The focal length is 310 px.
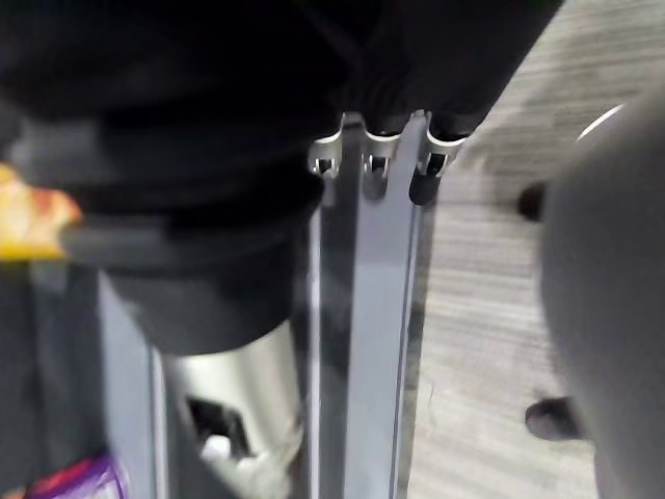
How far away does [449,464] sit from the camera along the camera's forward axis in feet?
2.218

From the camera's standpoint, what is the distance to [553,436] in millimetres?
538

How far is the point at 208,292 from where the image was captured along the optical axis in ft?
0.252

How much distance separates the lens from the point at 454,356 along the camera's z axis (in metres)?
0.640

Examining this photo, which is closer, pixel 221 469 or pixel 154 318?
pixel 154 318

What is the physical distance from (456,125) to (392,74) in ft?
0.200

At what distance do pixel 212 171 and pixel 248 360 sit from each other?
0.184ft

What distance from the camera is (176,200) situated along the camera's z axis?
62mm

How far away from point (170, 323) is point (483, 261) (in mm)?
618

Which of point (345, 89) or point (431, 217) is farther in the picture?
point (431, 217)

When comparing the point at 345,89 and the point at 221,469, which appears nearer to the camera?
the point at 345,89

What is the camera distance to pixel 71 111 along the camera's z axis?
51mm

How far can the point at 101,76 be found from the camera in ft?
0.153

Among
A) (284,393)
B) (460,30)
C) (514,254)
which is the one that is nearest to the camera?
(460,30)

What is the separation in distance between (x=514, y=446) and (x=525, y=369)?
163 mm

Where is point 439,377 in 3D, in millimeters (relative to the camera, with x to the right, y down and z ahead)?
(239, 243, 660)

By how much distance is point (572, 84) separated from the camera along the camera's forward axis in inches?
19.50

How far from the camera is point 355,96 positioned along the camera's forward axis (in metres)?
0.077

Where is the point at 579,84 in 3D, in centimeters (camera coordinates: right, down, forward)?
(40.1, -28.0, 49.1)

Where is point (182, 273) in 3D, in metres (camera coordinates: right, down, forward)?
(-0.033, 0.003, 0.072)

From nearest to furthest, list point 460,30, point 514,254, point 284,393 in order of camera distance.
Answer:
point 460,30
point 284,393
point 514,254

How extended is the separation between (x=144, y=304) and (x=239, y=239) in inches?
1.25
